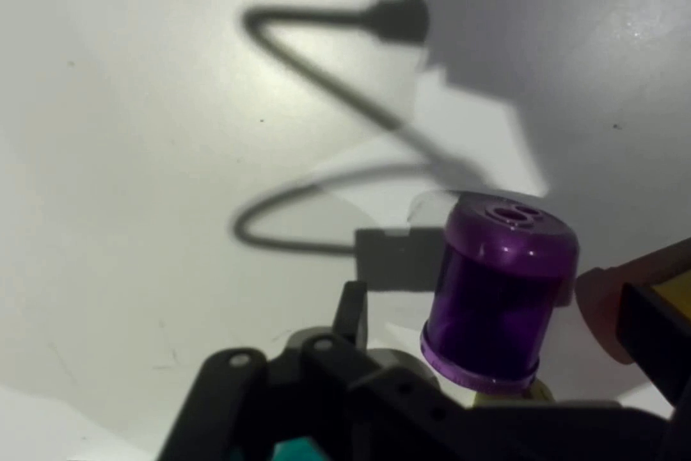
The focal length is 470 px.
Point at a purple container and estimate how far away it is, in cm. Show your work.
Pixel: (490, 307)
Endpoints: (437, 283), (553, 308)
Size in the image = sqrt((553 - 437)**2 + (308 - 283)**2) = 119 px
True size ~ 4.2 cm
Depth = focal length * true size / size in the image = 470 * 4.2 / 119 = 16.6 cm
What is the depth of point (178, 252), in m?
0.199
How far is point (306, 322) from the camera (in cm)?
21.0
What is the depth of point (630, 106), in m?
0.174
